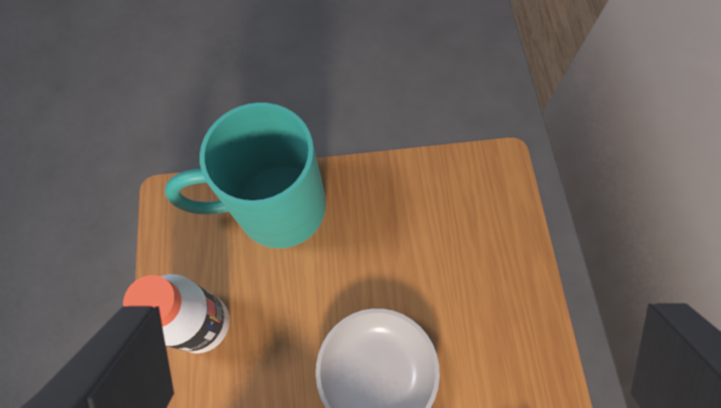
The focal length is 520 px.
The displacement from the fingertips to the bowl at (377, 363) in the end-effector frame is 0.1 centimetres left, 17.2 centimetres down and 22.2 centimetres forward.
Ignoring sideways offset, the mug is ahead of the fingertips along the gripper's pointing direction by 31.6 centimetres.
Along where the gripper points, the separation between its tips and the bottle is 17.9 centimetres.
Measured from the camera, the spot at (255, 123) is 36.8 centimetres away.
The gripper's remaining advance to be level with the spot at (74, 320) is 24.5 centimetres.
